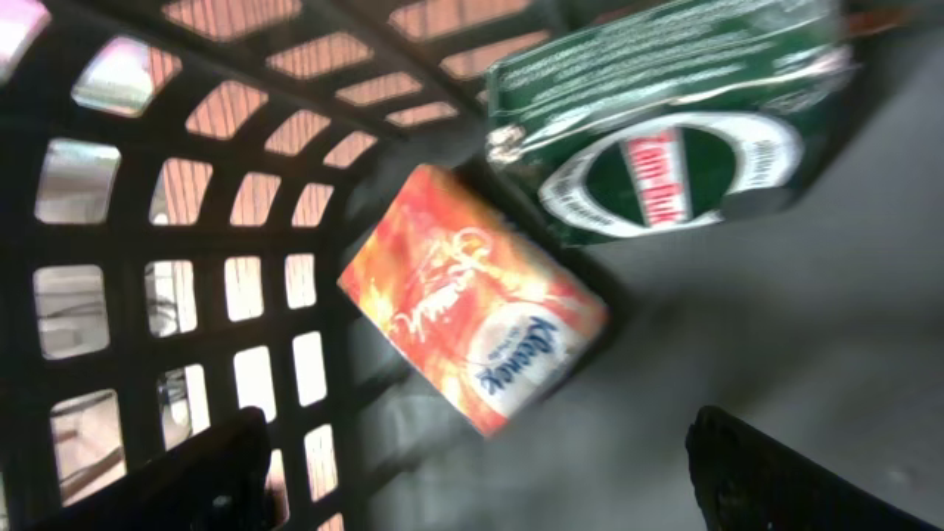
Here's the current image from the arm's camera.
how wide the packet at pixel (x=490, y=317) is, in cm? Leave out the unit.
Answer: 7.2
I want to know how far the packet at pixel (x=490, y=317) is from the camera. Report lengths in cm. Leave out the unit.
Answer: 14.2
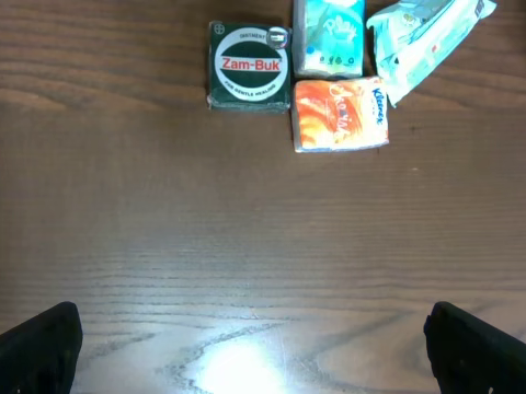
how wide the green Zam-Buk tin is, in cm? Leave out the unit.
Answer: 6.1
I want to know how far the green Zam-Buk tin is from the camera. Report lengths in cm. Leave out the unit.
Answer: 26.9
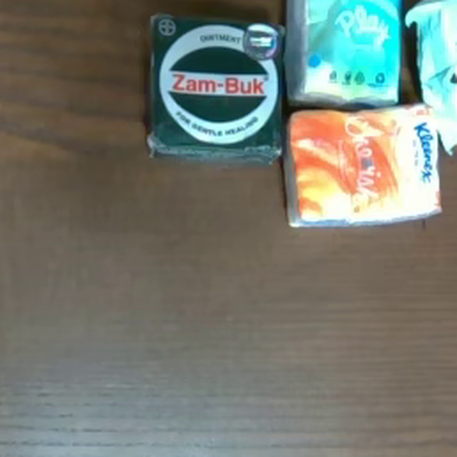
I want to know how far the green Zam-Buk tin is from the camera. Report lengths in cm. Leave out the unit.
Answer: 26.9
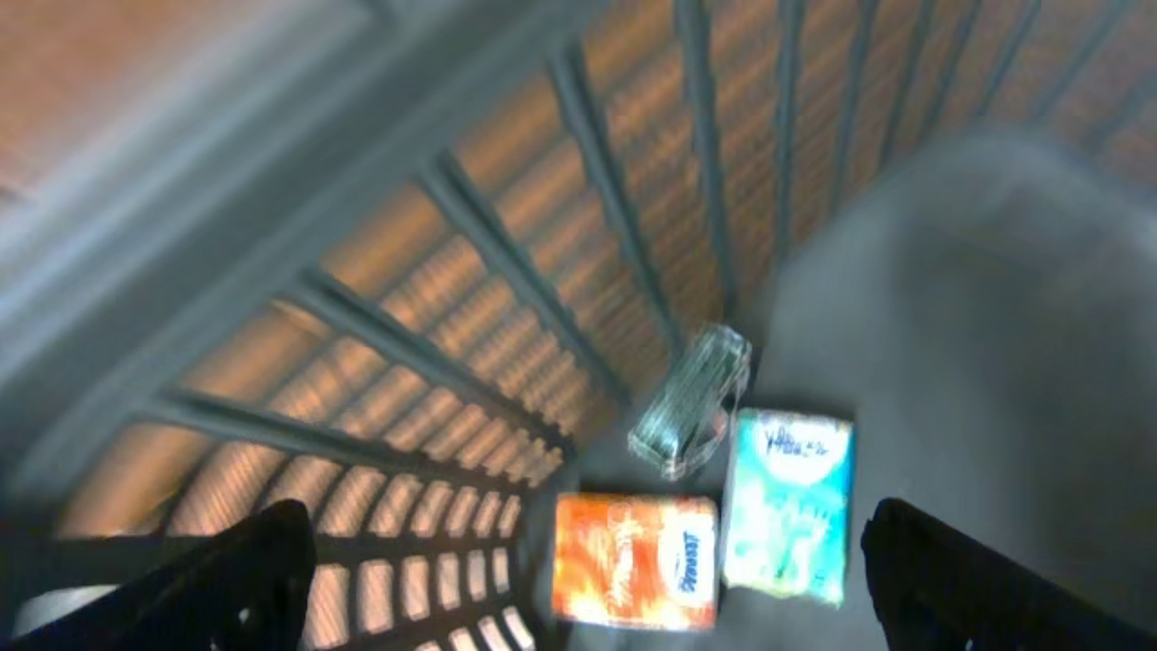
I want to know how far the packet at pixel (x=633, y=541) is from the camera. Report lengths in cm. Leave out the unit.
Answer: 26.1
